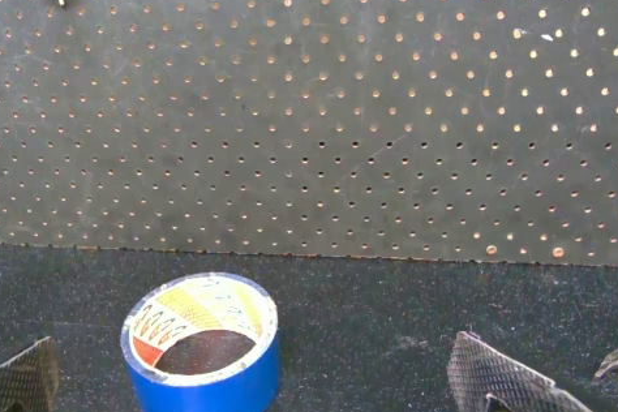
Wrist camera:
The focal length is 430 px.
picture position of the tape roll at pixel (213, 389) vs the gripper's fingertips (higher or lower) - lower
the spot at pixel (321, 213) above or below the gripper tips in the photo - above
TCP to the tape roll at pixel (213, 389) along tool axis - 8 cm
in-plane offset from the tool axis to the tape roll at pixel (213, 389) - 2 cm to the left, then 12 cm down
